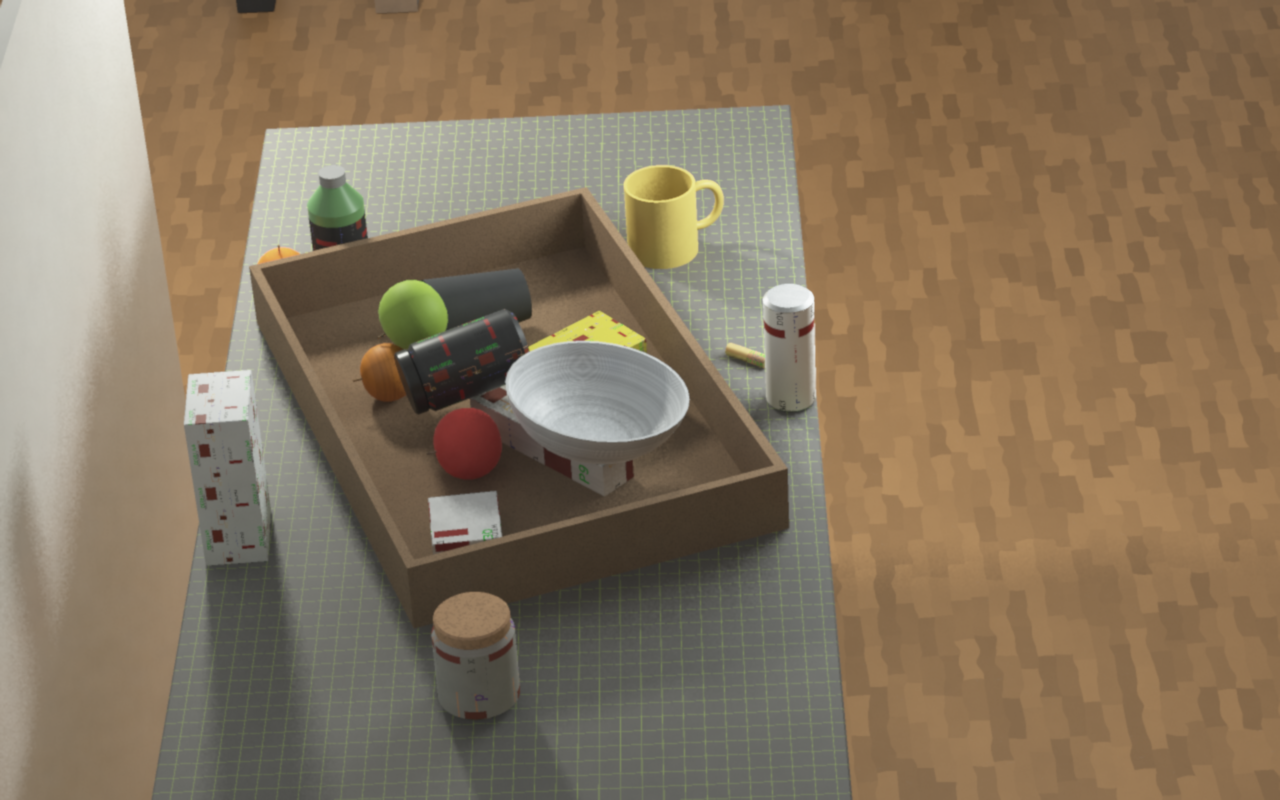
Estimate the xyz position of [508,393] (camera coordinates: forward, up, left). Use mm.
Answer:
(3349, 7, 134)

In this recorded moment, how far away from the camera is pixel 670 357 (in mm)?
3571

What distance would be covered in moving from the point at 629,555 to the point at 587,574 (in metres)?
0.046

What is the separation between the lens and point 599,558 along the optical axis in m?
3.276

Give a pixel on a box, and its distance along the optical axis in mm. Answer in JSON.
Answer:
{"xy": [463, 520], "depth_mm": 3329}

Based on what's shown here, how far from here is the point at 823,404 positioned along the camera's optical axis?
4568mm

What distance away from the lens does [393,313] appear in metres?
3.506

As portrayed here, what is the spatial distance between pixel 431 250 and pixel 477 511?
1.587 ft

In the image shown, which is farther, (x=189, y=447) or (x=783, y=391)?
(x=783, y=391)

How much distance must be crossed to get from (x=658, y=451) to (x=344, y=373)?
1.258ft

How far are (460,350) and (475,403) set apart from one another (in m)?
0.083

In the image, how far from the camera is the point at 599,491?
3400 mm

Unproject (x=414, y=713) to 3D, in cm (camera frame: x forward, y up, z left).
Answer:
(313.3, -29.8, 21.5)

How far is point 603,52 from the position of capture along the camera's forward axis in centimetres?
542.9

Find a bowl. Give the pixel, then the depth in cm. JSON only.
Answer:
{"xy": [596, 400], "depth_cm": 344.8}

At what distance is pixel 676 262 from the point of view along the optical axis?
3.755m

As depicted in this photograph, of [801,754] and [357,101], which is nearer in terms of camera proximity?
[801,754]

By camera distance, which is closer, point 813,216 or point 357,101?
point 813,216

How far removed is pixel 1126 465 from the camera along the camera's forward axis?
14.490 ft
